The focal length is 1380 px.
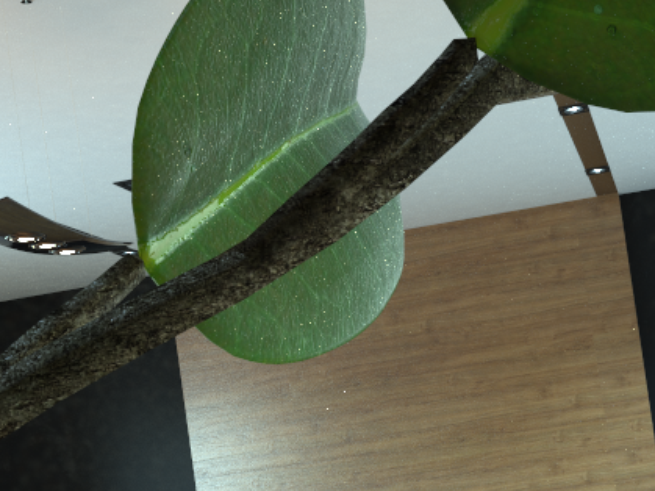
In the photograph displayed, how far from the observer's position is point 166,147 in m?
0.37

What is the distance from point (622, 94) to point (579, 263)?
497 inches

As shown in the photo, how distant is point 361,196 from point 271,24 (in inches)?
3.0

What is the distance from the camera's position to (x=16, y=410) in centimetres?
33

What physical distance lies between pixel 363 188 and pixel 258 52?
7 centimetres

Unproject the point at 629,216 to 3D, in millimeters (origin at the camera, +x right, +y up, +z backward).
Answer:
(2794, 283, -12789)

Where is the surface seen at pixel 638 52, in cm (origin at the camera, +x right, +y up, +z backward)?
(7, 5, -33)

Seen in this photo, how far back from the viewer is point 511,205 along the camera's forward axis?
12736 millimetres

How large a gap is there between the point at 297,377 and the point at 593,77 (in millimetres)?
13059

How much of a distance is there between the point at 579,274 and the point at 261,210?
12544 millimetres

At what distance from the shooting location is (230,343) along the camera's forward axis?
391 mm

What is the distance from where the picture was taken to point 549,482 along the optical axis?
1253cm

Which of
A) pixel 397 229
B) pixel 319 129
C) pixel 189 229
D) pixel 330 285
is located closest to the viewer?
pixel 189 229

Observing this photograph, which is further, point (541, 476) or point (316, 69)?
point (541, 476)

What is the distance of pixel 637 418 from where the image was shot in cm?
1240

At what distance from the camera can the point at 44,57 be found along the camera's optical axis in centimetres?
749

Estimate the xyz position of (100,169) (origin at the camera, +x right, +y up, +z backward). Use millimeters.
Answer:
(-1517, 493, -9801)

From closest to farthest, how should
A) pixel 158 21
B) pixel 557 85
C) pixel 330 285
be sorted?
pixel 557 85
pixel 330 285
pixel 158 21

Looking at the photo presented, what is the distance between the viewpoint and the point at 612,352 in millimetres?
12548

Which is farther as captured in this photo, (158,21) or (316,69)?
(158,21)

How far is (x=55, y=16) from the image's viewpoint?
6.96 metres

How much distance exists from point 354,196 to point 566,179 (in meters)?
11.7
